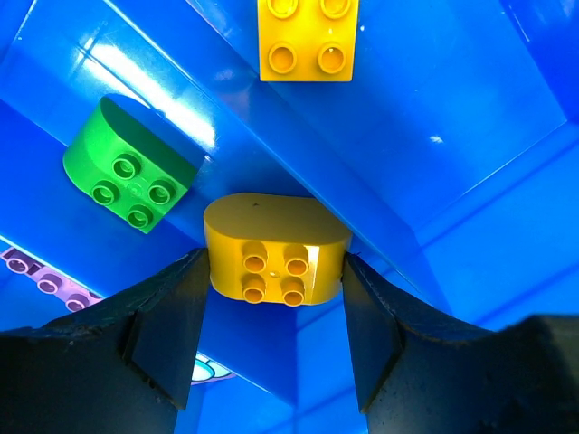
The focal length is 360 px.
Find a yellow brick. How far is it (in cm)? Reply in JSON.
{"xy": [306, 35], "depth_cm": 11.2}
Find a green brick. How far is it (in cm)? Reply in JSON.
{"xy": [118, 162], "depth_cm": 13.6}
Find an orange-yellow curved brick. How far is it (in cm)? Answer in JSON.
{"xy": [278, 248], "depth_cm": 13.2}
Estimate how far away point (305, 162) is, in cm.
11.1
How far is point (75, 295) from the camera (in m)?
0.173
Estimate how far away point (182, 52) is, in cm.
8.8
